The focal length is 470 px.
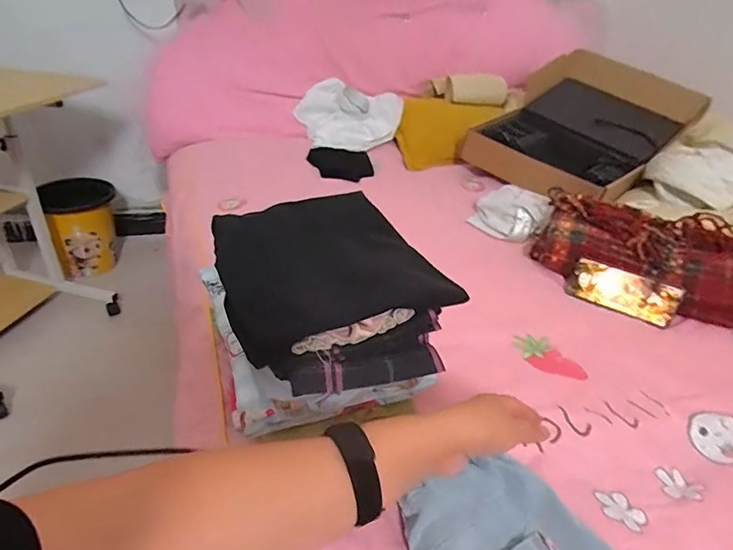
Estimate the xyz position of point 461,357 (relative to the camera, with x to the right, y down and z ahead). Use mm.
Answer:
(127, 112, 656)

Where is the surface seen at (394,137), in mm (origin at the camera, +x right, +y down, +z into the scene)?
(73, -381, 1318)

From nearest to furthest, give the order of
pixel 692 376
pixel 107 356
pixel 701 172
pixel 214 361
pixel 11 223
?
pixel 214 361, pixel 692 376, pixel 701 172, pixel 107 356, pixel 11 223

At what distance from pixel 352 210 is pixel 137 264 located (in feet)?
4.384

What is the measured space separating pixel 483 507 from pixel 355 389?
0.512 feet

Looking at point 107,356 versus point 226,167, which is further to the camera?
point 226,167

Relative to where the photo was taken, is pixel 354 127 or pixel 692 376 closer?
pixel 692 376

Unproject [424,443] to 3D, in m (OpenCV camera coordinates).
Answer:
(0.044, 0.130, 0.369)

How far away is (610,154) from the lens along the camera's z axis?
3.786 feet

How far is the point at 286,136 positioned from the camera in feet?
4.271

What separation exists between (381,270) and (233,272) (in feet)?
0.512

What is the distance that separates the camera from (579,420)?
0.582 metres

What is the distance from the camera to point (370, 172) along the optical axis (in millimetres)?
1199

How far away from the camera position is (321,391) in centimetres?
44.6

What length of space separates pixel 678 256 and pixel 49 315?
5.110 feet

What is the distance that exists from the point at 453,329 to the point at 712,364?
0.369 m

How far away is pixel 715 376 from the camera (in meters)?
0.700

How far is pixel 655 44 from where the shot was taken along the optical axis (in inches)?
68.29

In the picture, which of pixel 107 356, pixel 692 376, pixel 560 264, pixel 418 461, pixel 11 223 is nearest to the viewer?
pixel 418 461

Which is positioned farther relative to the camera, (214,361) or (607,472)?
(214,361)

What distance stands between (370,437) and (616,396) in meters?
0.425

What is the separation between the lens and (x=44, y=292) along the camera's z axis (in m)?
1.360

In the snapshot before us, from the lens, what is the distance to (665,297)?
2.659ft
